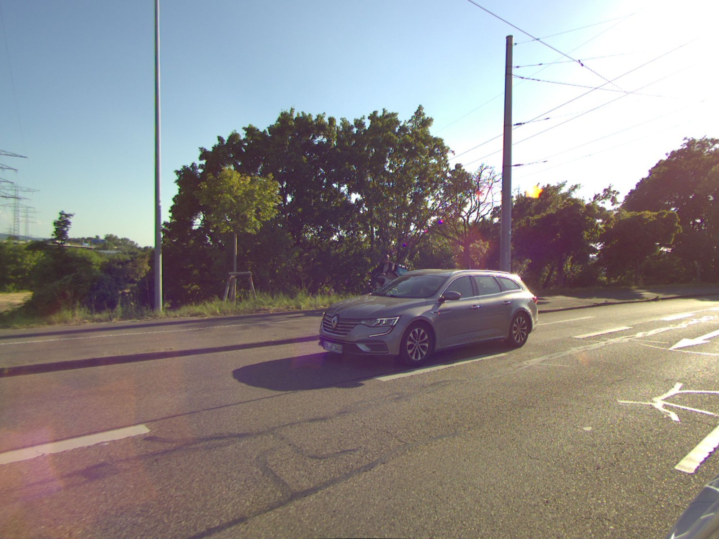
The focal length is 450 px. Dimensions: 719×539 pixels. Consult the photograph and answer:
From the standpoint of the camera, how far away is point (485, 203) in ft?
68.0

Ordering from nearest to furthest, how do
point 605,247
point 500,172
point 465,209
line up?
point 500,172
point 465,209
point 605,247

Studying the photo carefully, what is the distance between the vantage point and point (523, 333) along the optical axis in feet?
28.1

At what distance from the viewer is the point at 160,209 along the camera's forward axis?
10.4 m

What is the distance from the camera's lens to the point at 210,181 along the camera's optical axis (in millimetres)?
12006

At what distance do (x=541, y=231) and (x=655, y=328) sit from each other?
12851mm

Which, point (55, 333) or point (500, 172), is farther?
point (500, 172)

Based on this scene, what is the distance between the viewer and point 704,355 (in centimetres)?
772

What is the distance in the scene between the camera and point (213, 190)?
39.4ft

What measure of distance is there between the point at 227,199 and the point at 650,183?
59461 millimetres

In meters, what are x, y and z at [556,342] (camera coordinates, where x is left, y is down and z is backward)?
(-3.87, 1.38, -8.75)

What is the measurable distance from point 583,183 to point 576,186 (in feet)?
3.81

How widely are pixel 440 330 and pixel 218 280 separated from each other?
12984 millimetres

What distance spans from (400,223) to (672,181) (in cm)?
4982

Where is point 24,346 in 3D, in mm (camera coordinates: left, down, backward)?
(5245, 1155, -7028)

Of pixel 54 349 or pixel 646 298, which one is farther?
pixel 646 298

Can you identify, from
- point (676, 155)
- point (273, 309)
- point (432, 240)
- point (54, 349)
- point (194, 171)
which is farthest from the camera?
point (676, 155)

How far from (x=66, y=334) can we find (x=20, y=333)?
78 centimetres

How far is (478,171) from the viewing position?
16.7 m

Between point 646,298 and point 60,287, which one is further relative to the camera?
point 646,298

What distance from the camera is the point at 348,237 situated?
27565 millimetres

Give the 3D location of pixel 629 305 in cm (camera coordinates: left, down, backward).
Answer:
(-1084, 138, -1787)

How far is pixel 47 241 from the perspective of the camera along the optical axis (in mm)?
13229
